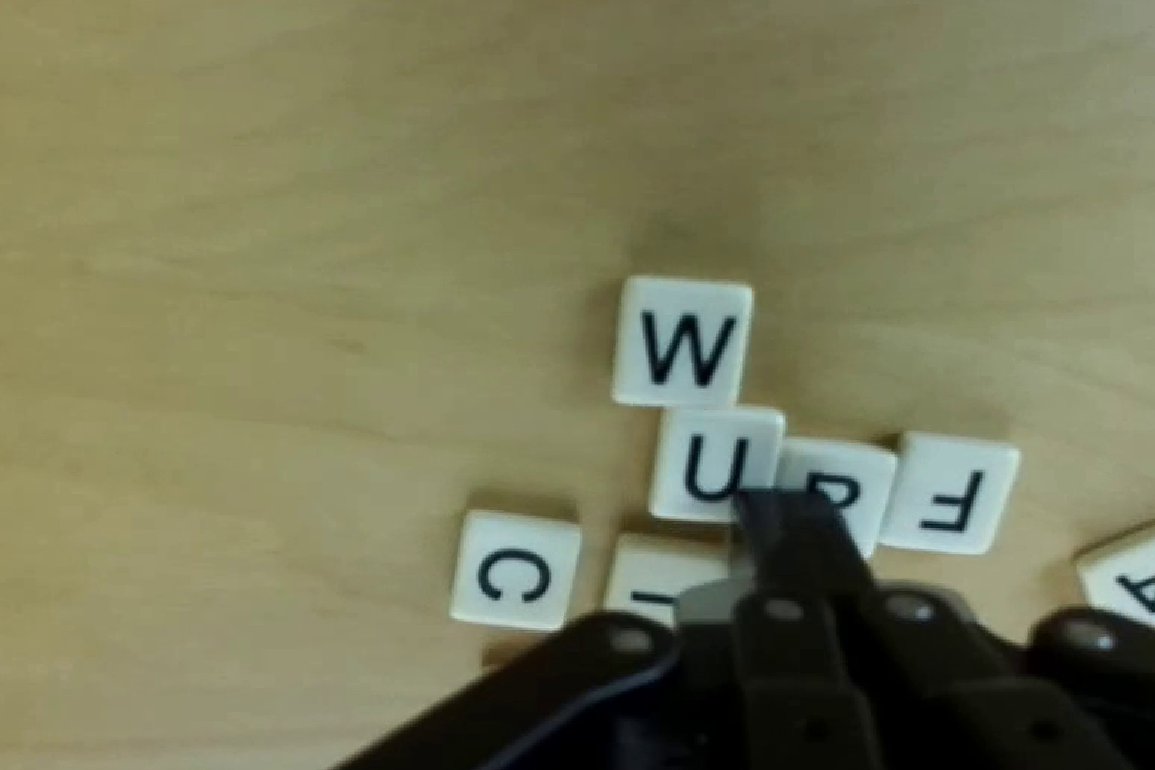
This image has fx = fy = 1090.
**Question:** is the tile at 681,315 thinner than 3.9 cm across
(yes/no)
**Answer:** yes

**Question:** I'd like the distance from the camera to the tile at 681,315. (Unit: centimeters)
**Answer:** From the lens, the tile at 681,315 is about 15.5 cm away.

